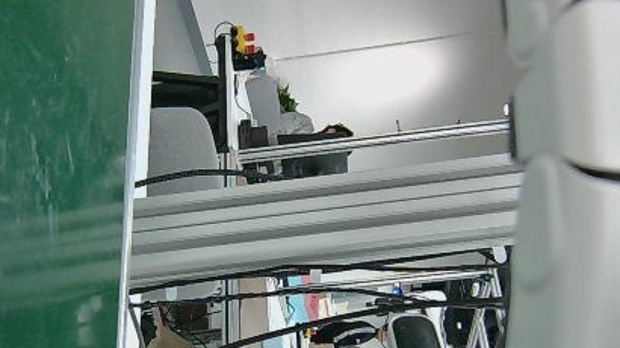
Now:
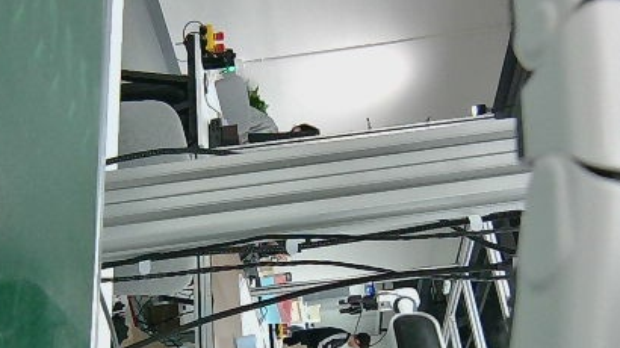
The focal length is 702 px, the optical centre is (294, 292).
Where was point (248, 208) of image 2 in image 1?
[272, 237]
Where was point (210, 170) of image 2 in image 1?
[236, 199]
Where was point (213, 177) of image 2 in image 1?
[239, 206]
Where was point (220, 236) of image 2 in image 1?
[243, 265]
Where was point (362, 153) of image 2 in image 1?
[385, 183]
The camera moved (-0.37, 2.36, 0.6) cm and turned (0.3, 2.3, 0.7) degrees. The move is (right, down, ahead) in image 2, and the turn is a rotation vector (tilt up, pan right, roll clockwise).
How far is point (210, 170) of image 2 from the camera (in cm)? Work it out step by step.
Match in image 1: (236, 199)
Lens distortion: small
Corrected for the turn = (236, 199) rotated by (-0.3, -2.3, -0.7) degrees = (206, 203)
Shift in y = 203 - 170 = 33 px
Pixels from centre = 203 - 292 = -89 px
Depth = (focal length × move down - pixels from centre × move ahead) / shift = (702 × 2.36 - (-89) × 0.6) / 33 = (1656.72 - (-53.4)) / 33 = 1710.12 / 33 = 51.8 cm
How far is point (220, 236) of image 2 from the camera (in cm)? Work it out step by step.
Match in image 1: (243, 265)
Lens distortion: small
Corrected for the turn = (243, 265) rotated by (-0.3, -2.3, -0.7) degrees = (214, 269)
Shift in y = 269 - 236 = 33 px
Pixels from centre = 269 - 292 = -23 px
Depth = (focal length × move down - pixels from centre × move ahead) / shift = (702 × 2.36 - (-23) × 0.6) / 33 = (1656.72 - (-13.8)) / 33 = 1670.52 / 33 = 50.6 cm
